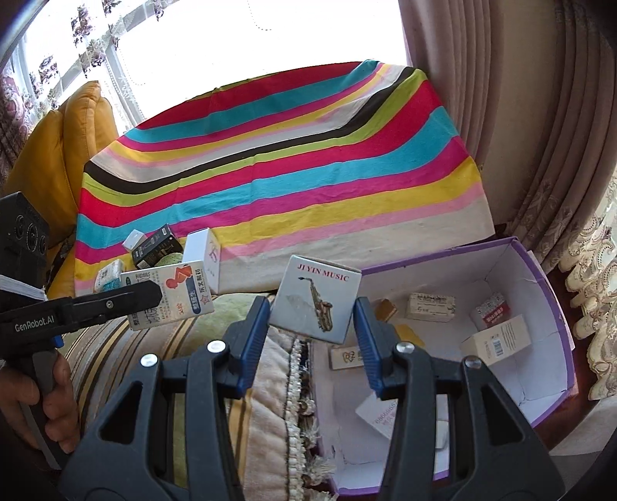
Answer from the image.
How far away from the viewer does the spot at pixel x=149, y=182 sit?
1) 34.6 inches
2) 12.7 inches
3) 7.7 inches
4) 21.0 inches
4
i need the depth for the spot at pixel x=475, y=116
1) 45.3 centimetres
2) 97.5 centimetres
1
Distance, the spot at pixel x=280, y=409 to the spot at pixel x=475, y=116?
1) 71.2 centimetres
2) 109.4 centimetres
1
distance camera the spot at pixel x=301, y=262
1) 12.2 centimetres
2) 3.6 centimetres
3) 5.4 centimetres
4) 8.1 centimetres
1
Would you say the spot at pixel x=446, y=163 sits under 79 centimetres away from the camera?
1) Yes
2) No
1
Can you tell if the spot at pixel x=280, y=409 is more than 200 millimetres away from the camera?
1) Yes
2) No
2
